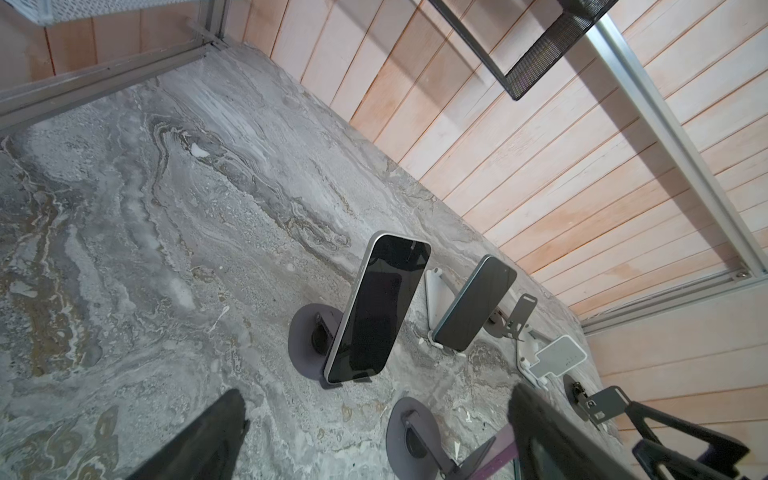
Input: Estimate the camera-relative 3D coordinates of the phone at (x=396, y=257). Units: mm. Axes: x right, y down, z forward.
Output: (17, 8, 237)
